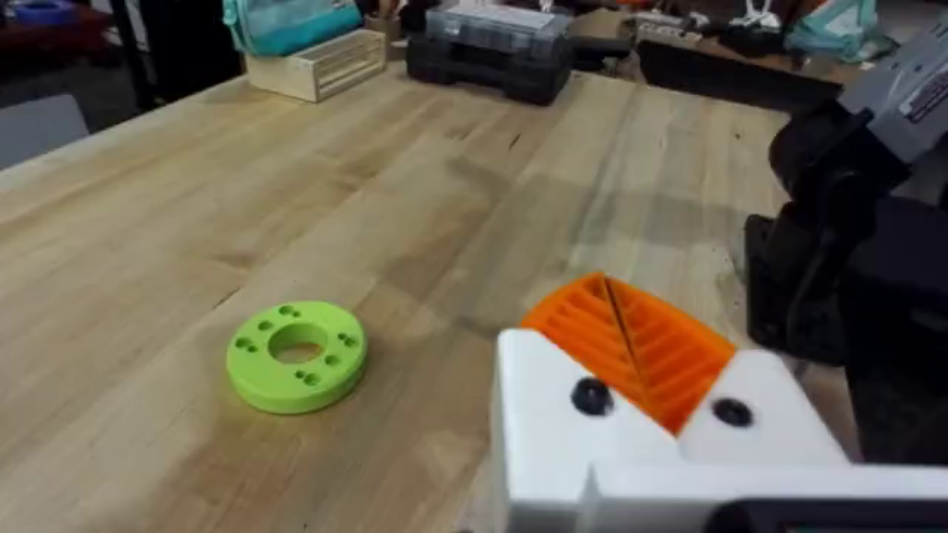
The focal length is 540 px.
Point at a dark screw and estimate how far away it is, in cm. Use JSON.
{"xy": [590, 391], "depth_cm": 11.5}
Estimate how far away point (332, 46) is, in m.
0.76
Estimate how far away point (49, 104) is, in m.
1.32
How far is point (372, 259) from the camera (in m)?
0.47
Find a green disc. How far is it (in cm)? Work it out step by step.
Position in the image: (285, 387)
Opposite edges: (227, 358), (365, 358)
Size in the image = 365 − 227 = 138 px
Physical size ≈ 8.6 cm
Depth = focal length × physical size ÷ size in the image = 540 × 8.6 ÷ 138 = 33.7 cm
